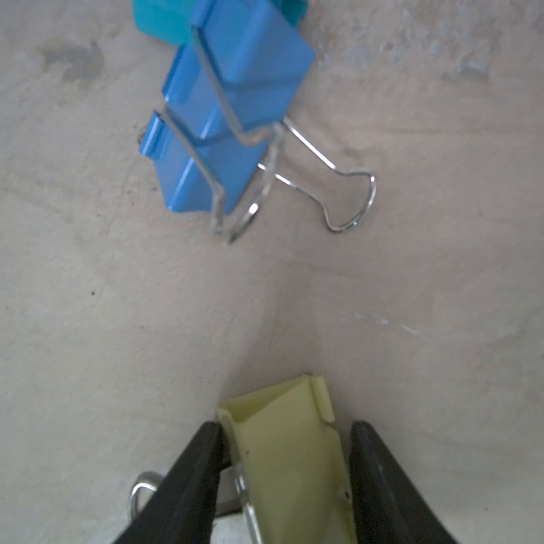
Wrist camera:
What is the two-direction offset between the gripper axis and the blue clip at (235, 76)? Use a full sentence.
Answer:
The gripper should go 1.3 centimetres to the left and 9.3 centimetres up.
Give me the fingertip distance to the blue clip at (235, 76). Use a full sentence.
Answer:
The gap between the jaw tips and the blue clip at (235, 76) is about 9.6 centimetres.
